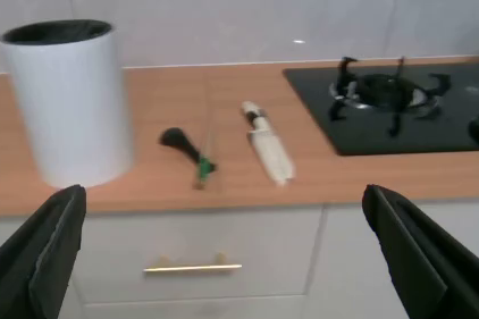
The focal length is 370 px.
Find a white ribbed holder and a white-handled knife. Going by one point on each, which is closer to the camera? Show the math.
White ribbed holder: at (65, 102), depth ≈ 37.9 cm
White-handled knife: at (267, 141), depth ≈ 49.9 cm
Depths: 37.9 < 49.9
Closer to the camera: white ribbed holder
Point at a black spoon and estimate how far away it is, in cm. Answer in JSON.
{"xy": [177, 143], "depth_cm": 50.0}
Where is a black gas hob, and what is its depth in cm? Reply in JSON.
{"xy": [428, 102], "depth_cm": 59.6}
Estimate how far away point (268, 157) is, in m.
0.471
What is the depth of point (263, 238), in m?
0.477
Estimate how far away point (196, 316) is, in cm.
57.6
